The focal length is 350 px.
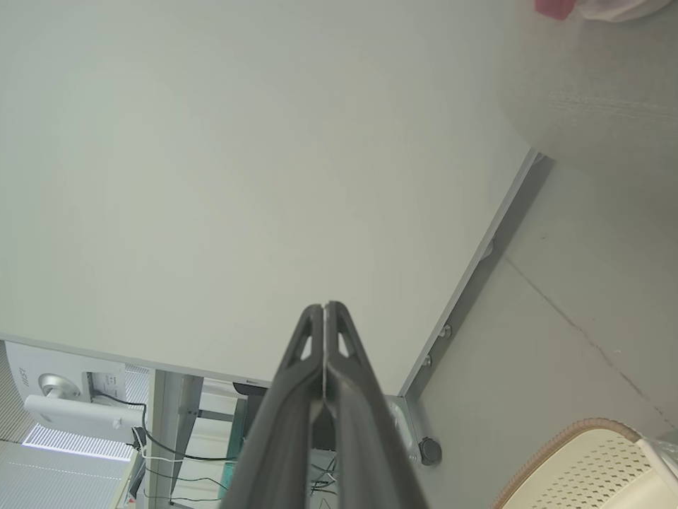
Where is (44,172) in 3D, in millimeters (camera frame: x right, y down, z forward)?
(-528, -147, 582)

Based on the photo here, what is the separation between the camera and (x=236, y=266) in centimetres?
71.5

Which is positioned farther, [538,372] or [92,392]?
[92,392]

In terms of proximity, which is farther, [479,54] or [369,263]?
[369,263]

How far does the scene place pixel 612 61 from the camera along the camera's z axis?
0.685 feet

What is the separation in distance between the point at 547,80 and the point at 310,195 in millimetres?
450

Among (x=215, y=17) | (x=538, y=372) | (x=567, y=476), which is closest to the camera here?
(x=567, y=476)

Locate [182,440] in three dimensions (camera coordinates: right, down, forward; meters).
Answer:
(-0.538, 0.641, 1.155)

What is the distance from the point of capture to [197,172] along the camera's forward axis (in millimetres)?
622

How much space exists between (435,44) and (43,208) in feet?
2.499

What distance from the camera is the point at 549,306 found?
2.127ft

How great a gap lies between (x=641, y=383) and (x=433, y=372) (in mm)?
552

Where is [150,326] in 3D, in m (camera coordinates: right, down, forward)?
(-0.422, 0.161, 0.752)

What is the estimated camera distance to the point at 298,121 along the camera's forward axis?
1.993 ft

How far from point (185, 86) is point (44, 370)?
1.060 m

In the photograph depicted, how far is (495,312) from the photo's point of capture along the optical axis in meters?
0.787

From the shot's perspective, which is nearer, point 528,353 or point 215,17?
point 215,17

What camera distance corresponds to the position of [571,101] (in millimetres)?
253

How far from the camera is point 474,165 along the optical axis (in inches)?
26.72

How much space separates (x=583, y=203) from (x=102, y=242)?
89.9cm

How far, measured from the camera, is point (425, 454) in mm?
790

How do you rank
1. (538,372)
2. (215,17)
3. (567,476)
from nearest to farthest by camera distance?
(567,476) < (215,17) < (538,372)

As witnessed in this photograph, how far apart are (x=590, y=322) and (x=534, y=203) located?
0.938 ft
